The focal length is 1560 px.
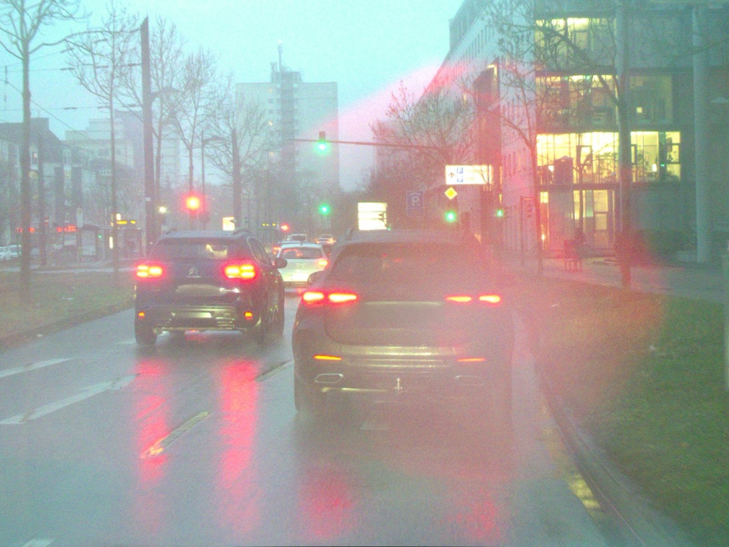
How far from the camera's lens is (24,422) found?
13062mm

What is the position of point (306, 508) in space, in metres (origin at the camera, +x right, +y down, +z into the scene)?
(-0.46, 1.83, 12.25)

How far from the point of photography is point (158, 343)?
21.2m

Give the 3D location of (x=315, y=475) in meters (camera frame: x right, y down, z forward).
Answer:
(-0.38, 1.57, 12.26)

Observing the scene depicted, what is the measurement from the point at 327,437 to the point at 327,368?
545mm

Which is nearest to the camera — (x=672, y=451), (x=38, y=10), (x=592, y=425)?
(x=672, y=451)

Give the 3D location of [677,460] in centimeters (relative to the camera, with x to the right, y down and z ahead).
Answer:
(186, 110, 928)

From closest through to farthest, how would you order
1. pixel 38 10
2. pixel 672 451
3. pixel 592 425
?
pixel 672 451, pixel 592 425, pixel 38 10

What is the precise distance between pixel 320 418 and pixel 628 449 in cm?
300

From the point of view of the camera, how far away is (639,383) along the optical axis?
13.9m

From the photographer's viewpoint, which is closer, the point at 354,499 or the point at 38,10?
the point at 354,499

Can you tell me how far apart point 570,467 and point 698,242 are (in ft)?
182

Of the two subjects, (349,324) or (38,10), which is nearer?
(349,324)

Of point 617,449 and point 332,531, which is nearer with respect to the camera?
point 617,449

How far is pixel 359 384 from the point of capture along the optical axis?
12294 mm

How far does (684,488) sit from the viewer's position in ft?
27.7

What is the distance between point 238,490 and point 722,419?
3.74 meters

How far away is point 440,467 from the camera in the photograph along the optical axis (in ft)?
39.9

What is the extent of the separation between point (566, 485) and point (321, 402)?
202cm

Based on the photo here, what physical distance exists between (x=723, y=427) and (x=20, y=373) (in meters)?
9.32

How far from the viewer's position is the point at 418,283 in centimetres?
1232

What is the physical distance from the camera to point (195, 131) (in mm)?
69519

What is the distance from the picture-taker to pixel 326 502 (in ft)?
40.1
